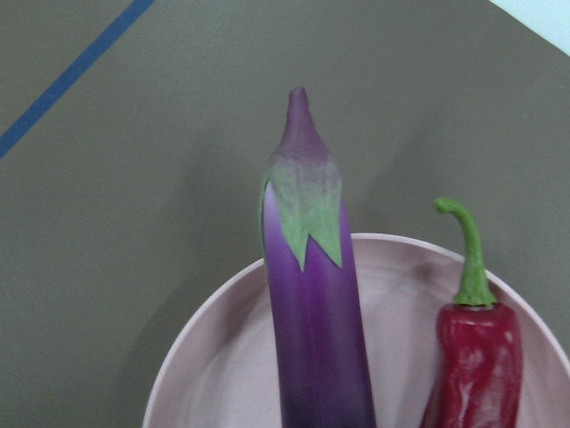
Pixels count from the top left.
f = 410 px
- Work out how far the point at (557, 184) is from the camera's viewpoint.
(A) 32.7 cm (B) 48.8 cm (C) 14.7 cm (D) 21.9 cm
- D
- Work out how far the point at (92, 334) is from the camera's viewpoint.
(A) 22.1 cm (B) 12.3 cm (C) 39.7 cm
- A
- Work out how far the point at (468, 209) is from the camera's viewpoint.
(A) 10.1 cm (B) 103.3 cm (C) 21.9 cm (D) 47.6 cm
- C
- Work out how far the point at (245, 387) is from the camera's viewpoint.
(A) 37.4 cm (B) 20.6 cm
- B
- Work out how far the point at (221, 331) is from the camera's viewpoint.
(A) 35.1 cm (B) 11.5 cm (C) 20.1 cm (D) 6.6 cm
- C
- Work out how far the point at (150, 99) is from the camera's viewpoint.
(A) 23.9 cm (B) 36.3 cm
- A
